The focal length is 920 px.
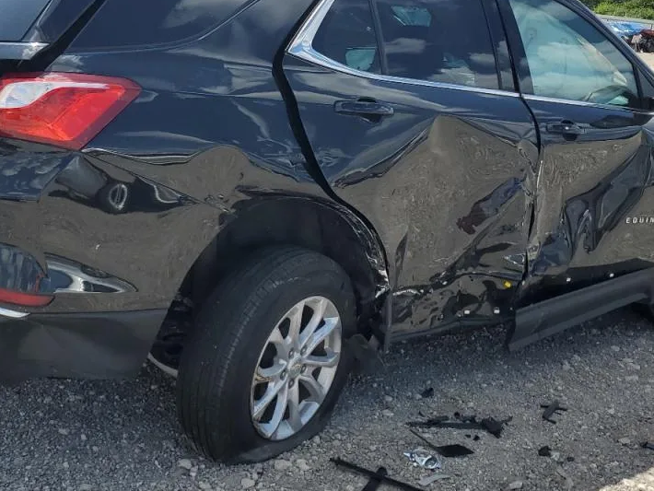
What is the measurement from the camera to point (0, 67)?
2.61m

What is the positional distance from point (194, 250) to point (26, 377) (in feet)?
2.11

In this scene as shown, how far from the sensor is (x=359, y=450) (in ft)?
11.7

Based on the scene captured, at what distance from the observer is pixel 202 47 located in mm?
2871

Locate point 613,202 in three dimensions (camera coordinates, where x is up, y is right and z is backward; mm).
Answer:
(206, 1346, -4392)

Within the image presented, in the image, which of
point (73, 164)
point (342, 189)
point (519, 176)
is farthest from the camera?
point (519, 176)

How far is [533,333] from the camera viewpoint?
13.5 ft

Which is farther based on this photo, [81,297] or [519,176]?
[519,176]

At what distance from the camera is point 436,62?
11.8 ft

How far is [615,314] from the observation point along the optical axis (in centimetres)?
548

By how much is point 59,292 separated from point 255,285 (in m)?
0.68

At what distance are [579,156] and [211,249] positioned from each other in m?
1.90

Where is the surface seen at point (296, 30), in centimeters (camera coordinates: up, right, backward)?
(74, -11, -312)

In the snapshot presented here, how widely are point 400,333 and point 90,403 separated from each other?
1.27 metres

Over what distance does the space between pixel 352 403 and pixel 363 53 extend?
150cm

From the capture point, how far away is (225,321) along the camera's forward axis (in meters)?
3.04

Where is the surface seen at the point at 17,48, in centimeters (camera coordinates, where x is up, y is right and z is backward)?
(58, -92, -265)

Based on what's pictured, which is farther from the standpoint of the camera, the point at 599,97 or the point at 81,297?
the point at 599,97

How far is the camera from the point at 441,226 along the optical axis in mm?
3630

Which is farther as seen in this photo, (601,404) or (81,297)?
(601,404)

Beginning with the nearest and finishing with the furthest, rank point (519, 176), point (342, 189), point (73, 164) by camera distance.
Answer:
1. point (73, 164)
2. point (342, 189)
3. point (519, 176)

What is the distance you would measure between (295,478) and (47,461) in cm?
88

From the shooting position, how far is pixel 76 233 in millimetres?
2658
